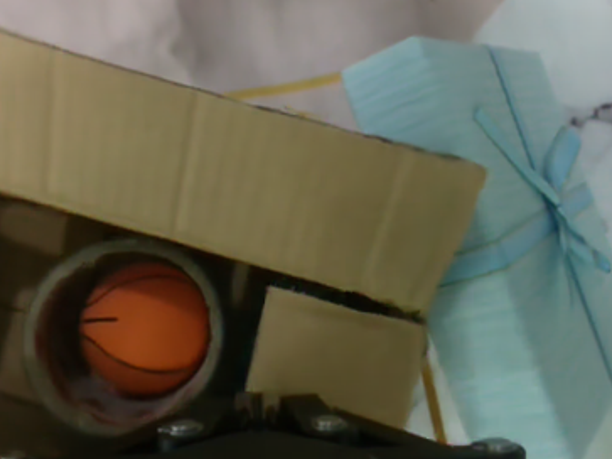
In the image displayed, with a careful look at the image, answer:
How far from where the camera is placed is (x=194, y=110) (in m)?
0.23

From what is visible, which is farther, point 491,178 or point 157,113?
point 491,178

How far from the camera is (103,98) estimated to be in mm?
227

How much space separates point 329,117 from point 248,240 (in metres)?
0.16

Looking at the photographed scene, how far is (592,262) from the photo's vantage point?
1.046ft

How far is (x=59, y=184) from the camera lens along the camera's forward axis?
0.24m

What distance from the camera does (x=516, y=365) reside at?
249mm

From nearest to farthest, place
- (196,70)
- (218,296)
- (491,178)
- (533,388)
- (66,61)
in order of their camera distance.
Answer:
(66,61), (533,388), (491,178), (218,296), (196,70)

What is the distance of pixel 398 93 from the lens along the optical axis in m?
0.26

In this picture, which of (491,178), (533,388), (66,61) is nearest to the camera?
(66,61)

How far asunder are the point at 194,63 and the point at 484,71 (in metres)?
0.16

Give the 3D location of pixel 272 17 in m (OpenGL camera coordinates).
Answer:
(-0.017, 0.110, -0.391)

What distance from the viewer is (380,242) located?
239 millimetres

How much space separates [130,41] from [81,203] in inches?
6.68

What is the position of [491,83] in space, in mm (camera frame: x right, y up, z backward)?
(73, 58, -302)

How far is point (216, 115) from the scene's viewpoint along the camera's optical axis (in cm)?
22.5

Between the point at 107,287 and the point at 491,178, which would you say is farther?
the point at 107,287

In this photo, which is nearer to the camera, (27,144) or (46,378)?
(27,144)

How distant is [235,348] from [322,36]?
0.17m

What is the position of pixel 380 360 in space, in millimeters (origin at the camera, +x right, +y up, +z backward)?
(24, -42, -251)

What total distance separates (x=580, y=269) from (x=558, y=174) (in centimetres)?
3.9

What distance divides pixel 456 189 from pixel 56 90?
0.409 feet

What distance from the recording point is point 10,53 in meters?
0.23
